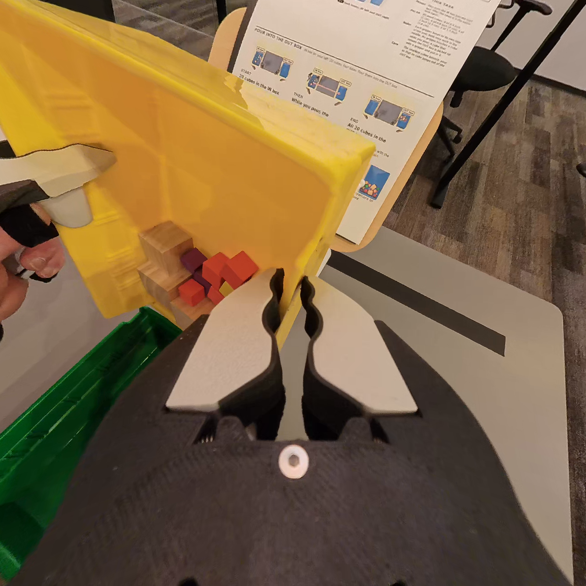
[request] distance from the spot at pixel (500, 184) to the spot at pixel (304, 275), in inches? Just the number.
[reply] 101.6
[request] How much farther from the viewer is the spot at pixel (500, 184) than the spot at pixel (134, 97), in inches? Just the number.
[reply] 69.0
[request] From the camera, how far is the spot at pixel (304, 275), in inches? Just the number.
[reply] 4.7
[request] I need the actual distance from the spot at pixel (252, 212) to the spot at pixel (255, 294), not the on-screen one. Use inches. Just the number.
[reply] 4.6
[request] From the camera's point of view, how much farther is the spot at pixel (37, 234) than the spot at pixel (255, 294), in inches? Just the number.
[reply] 3.1
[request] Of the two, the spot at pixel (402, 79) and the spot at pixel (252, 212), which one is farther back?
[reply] spot at pixel (402, 79)
